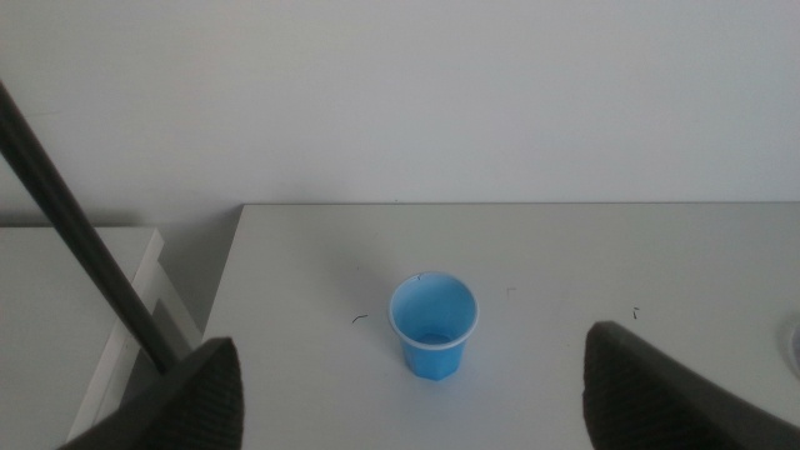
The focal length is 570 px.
fingertips to the cup located at (433, 325) under 20 centimetres?
no
how far ahead along the gripper direction is the thin dark rod located at (70, 213)
Reply in plain English.
Approx. 23.2 centimetres.
Operator question: is the thin dark rod located at (70, 213) to the gripper's left in this view?
yes
